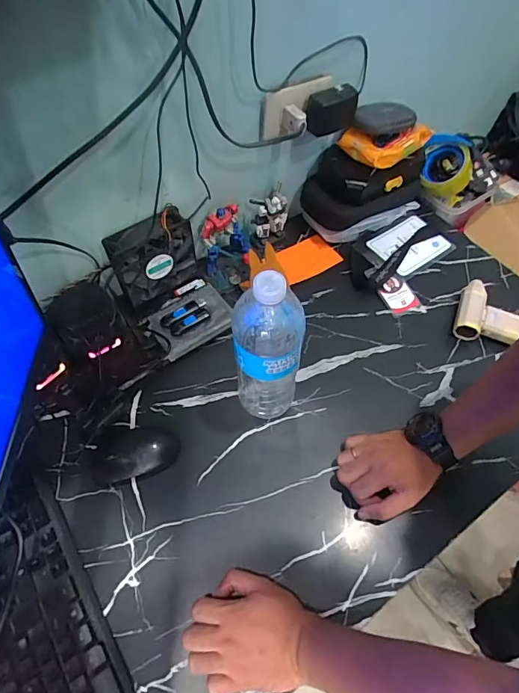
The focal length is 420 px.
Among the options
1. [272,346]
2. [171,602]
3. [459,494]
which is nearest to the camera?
[272,346]

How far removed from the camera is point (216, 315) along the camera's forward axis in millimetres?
651

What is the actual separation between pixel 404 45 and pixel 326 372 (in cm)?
54.2

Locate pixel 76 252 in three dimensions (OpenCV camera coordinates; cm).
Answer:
(-24.9, -12.8, 58.4)

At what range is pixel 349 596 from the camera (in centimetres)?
48.7

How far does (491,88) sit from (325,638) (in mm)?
1059

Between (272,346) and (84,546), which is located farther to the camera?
(84,546)

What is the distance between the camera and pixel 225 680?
1.397 feet

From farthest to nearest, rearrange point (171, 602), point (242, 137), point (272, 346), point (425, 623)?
point (425, 623) > point (242, 137) > point (171, 602) > point (272, 346)

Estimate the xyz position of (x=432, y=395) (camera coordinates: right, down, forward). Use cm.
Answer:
(25.4, 7.1, 61.6)

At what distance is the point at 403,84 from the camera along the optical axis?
740 millimetres

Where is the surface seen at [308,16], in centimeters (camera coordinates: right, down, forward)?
(5.9, -39.6, 50.7)

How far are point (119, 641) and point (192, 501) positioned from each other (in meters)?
0.158

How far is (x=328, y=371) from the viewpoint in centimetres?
64.1

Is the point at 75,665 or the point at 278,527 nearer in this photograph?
the point at 75,665

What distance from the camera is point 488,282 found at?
73.1cm

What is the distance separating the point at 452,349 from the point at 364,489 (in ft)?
0.932

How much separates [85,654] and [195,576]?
0.129 meters

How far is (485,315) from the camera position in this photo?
65.6cm

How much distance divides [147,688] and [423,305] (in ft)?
2.063

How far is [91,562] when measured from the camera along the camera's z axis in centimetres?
50.6

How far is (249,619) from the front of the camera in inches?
17.23

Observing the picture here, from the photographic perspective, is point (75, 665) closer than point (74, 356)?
Yes
